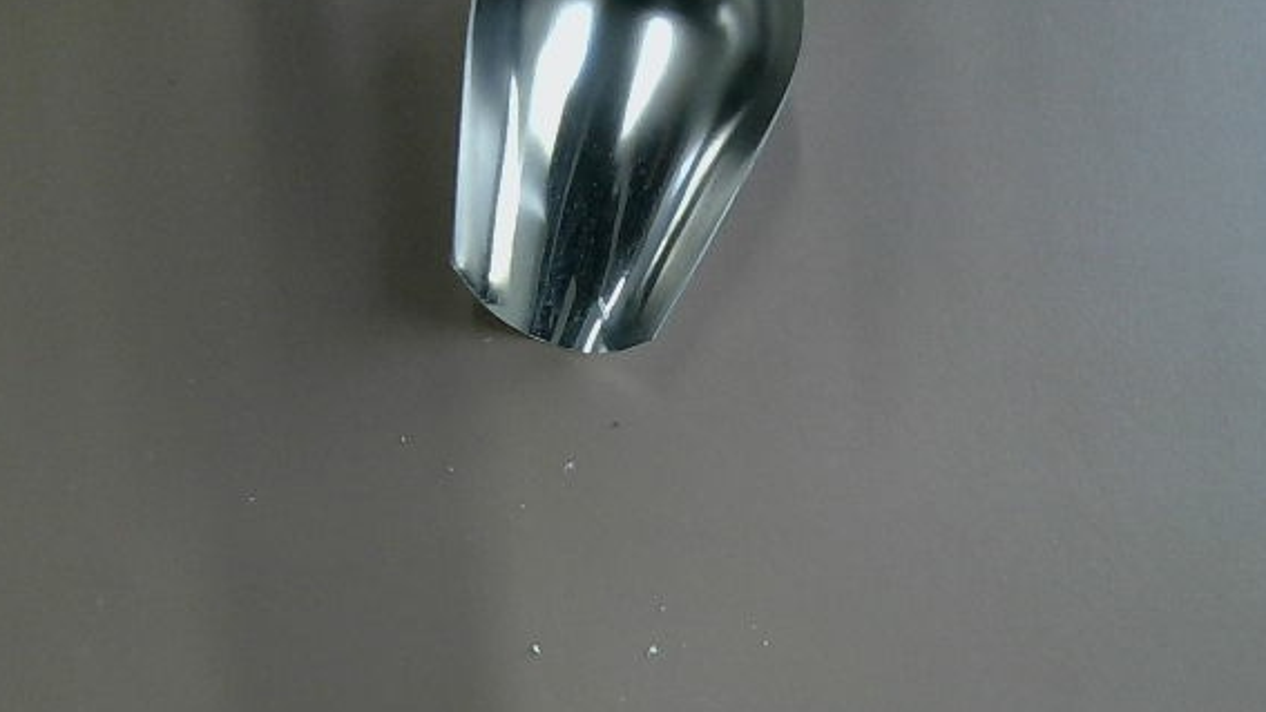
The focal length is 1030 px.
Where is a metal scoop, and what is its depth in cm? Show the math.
Position in the image: (608, 135)
Edge pixels: (457, 130), (760, 148)
Size in the image = sqrt((760 - 457)^2 + (148 - 130)^2) = 304 px
True size ≈ 9.1 cm
Distance = focal length * true size / size in the image = 1030 * 9.1 / 304 = 30.8 cm
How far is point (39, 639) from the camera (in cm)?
34.4
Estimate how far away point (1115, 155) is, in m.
0.34
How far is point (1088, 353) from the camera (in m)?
0.35
